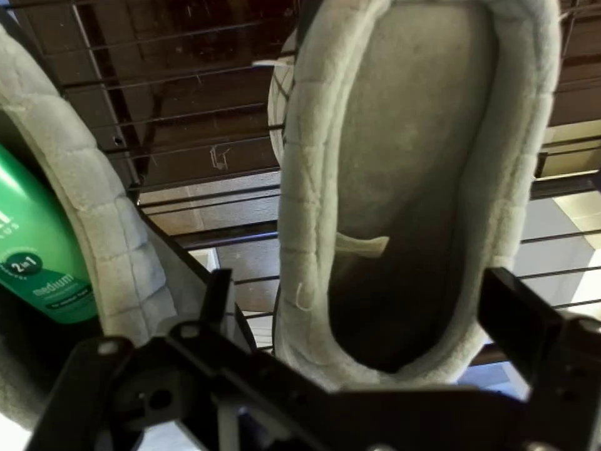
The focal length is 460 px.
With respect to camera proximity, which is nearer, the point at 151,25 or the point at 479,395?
the point at 479,395

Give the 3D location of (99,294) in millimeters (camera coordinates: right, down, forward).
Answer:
(-72, 25, 160)

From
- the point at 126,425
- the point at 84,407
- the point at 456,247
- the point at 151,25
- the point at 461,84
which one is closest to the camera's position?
the point at 84,407

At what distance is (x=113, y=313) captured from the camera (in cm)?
15.9

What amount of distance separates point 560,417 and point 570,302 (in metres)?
0.847

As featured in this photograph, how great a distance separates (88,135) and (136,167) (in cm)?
42.2

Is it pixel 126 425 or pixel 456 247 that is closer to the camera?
pixel 126 425

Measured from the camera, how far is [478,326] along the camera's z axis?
179 mm

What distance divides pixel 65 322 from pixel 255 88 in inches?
14.94

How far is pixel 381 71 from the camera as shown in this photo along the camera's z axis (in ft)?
0.508

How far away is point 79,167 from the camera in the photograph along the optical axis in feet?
0.477

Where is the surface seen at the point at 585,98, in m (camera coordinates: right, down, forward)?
(0.332, -0.149, 0.561)

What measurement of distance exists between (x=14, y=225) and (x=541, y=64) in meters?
0.178

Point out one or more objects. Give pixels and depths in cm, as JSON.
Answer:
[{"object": "slipper", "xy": [401, 176], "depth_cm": 18.0}, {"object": "green bottle", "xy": [7, 220], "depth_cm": 14.5}]

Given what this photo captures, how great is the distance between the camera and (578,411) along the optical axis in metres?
0.083

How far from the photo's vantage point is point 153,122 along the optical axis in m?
0.520

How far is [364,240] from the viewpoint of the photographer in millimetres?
194

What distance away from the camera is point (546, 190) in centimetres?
64.4
